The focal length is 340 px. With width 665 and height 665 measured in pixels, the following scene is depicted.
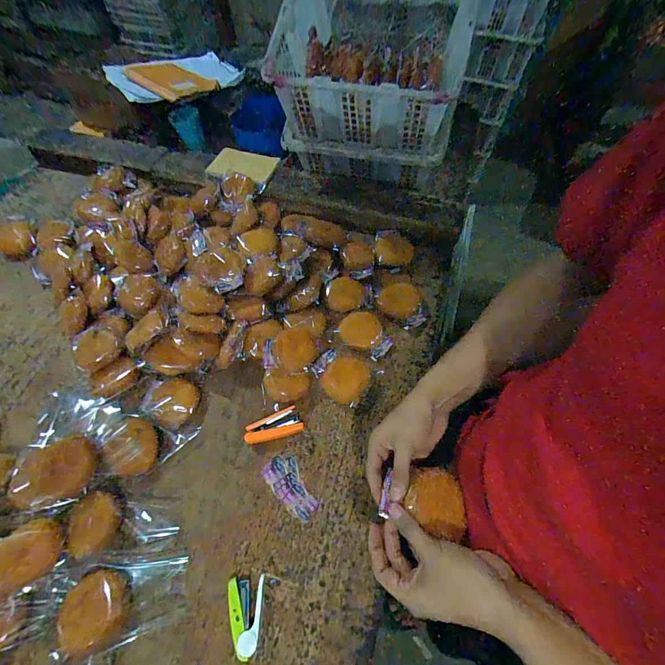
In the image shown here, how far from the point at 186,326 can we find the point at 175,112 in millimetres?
643

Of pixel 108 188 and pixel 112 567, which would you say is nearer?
pixel 112 567

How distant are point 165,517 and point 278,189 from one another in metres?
0.71

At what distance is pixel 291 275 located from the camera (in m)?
0.67

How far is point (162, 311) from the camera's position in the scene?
0.66 m

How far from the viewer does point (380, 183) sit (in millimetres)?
784

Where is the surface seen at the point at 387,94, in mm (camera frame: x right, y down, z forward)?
(95, -410, 580)

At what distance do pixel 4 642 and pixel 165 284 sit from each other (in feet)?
1.87

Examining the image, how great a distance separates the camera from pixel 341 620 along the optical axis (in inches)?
17.97

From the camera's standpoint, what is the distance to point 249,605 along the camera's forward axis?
0.46m

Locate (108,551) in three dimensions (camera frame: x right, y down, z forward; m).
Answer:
(-0.321, 0.313, 0.480)

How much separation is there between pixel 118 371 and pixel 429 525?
57.6 cm

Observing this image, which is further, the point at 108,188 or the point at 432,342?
the point at 108,188

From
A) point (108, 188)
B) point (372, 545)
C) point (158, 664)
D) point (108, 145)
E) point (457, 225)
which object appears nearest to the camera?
point (372, 545)

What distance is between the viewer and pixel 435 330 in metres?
0.67

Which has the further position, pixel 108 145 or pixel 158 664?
pixel 108 145

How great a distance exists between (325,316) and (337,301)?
45 mm

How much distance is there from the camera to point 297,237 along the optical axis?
0.77 meters

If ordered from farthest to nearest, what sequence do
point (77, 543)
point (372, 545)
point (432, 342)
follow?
point (432, 342)
point (77, 543)
point (372, 545)

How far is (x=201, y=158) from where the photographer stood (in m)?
1.03

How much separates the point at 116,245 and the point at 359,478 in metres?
0.70

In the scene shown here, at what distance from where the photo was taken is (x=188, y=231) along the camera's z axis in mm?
749

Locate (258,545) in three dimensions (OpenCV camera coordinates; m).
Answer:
(-0.110, 0.316, 0.500)
